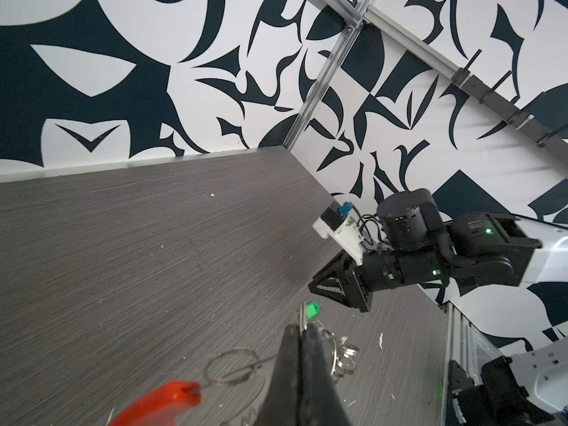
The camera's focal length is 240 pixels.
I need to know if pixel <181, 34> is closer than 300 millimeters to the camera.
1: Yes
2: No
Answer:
2
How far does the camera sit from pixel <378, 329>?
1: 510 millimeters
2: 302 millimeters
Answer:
1
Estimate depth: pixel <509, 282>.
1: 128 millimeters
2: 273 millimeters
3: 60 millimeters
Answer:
2
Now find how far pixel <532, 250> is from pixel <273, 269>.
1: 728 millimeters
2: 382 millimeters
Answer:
2
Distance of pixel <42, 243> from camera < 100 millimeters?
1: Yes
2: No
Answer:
2
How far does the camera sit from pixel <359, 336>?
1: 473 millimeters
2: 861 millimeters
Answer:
1
